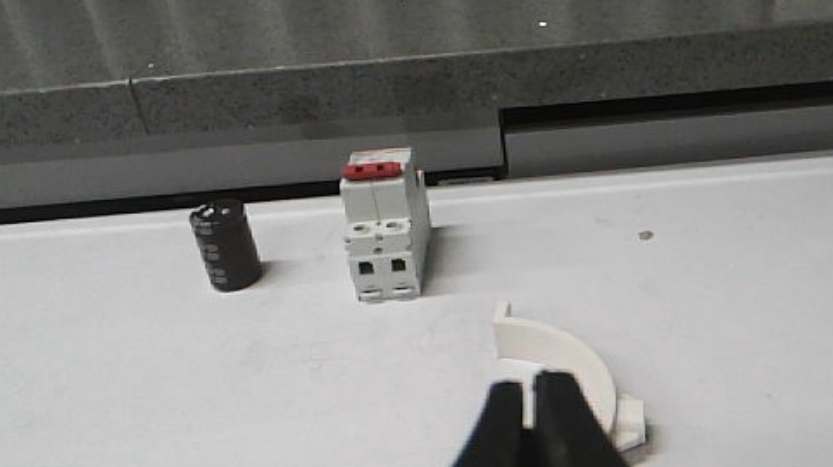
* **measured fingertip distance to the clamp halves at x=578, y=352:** 27.2 centimeters
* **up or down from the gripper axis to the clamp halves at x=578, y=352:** down
